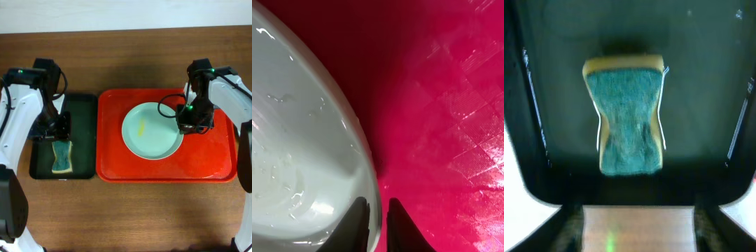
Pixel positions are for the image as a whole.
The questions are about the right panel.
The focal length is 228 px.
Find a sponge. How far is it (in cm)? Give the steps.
Location: (626, 115)
Edge pixels: (624, 54), (631, 175)
Size in pixels = √((631 − 624)² + (175 − 54)²) = 121 px
Physical size ≈ 9.4 cm
Distance from the camera = focal length × physical size ÷ size in pixels = 228 × 9.4 ÷ 121 = 17.7 cm
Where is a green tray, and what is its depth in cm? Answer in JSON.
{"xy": [696, 70], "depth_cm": 17.4}
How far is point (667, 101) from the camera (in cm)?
18.7
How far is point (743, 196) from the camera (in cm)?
19.8
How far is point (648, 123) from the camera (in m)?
0.173
